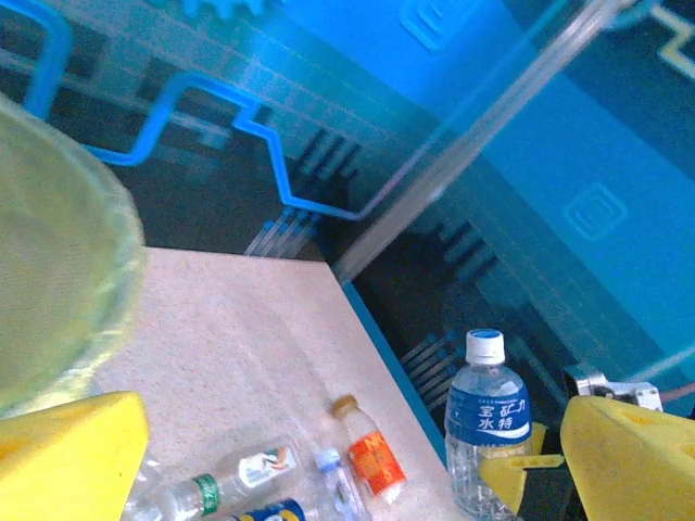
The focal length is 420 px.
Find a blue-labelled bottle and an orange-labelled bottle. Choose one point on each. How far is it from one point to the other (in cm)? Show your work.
Blue-labelled bottle: pixel (489, 407), depth: about 33.4 cm
Orange-labelled bottle: pixel (370, 455), depth: about 62.2 cm
Difference across the image: about 18.8 cm
Depth difference = 62.2 - 33.4 = 28.8 cm
Straight-line distance = sqrt(difference across the image^2 + depth difference^2) = sqrt(18.8^2 + 28.8^2) = 34.4 cm
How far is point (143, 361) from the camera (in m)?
0.532
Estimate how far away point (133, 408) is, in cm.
8.8
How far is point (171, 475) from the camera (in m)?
0.462
